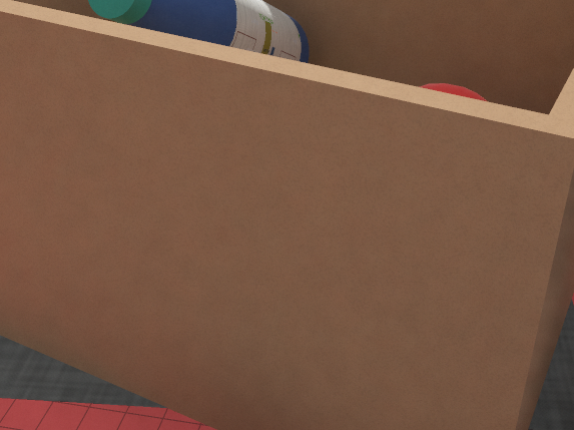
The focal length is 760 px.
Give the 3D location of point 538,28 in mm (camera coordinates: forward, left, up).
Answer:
(464, -158, 117)

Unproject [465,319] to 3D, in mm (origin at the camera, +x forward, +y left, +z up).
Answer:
(290, -69, -40)

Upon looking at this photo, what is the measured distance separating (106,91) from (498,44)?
0.899ft

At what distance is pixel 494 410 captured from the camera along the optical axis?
0.31 meters

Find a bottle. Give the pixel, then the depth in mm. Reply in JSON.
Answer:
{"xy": [193, 7], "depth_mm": 400}

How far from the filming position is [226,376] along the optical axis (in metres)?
0.39

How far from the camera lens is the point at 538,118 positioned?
0.790 ft

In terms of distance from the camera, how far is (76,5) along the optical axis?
0.54 m

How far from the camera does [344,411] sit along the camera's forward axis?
0.36 meters

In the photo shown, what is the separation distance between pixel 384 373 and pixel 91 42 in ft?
0.61

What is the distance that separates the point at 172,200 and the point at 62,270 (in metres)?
0.10

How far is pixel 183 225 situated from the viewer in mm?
342

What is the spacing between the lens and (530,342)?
0.28 metres

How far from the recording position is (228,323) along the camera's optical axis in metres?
0.36

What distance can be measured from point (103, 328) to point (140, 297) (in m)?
0.05
